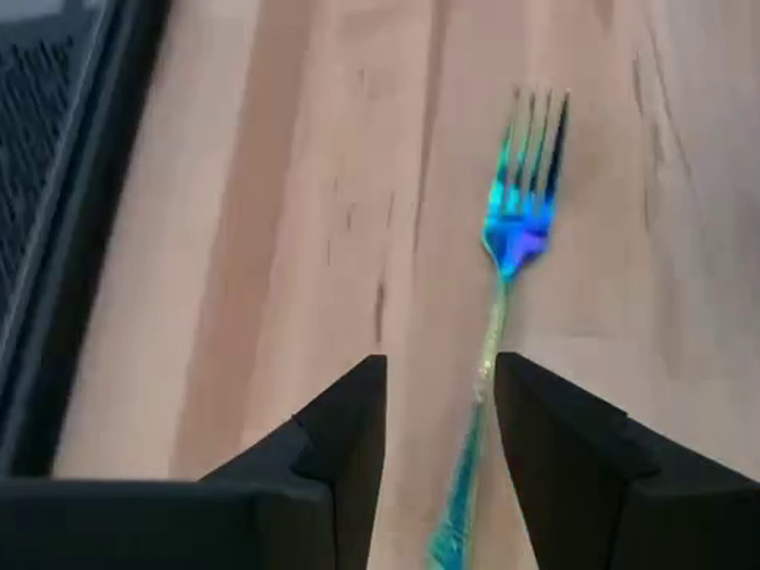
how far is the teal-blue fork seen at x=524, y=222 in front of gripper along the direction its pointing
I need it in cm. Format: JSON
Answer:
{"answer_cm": 8.7}
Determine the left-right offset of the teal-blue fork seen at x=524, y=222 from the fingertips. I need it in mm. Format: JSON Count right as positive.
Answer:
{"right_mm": 35}
